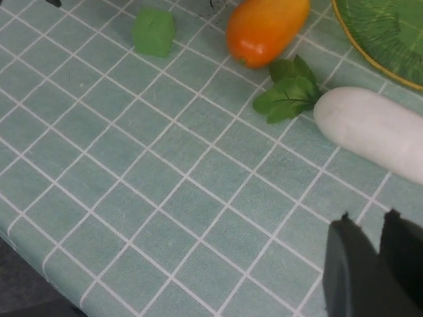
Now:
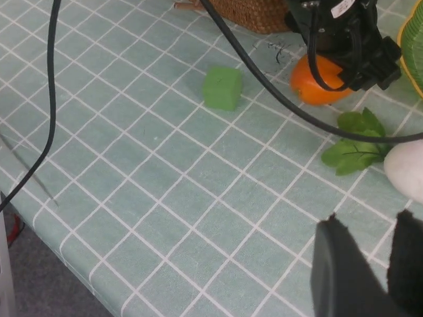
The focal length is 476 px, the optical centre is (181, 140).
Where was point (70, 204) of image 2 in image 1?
out of view
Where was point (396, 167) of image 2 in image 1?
[325, 114]
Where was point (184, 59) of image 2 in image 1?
[113, 1]
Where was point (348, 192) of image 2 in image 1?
[278, 139]
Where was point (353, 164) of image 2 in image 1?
[284, 111]
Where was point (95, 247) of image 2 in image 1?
[14, 200]
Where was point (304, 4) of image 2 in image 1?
moved
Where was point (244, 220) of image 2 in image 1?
[174, 170]
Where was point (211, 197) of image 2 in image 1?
[140, 146]
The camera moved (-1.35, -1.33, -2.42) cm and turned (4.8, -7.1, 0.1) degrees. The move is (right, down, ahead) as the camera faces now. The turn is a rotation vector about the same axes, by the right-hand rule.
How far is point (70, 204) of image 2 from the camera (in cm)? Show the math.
Same point in image 1: out of view, so can't triangulate
Depth by eye: about 51.3 cm
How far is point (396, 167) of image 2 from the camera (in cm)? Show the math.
Same point in image 1: (325, 114)
Lens distortion: small
Without the rotation = (325, 114) rotated by (-4.8, 7.1, -0.1) degrees = (392, 153)
Shift in y = 153 - 167 = -14 px
Pixels from centre = 153 - 140 = 13 px
Depth = (focal length * move down - pixels from centre * move ahead) / shift = (476 * (-1.33) - 13 * (-2.42)) / (-14) = (-633.08 - (-31.46)) / (-14) = -601.62 / (-14) = 43.0 cm
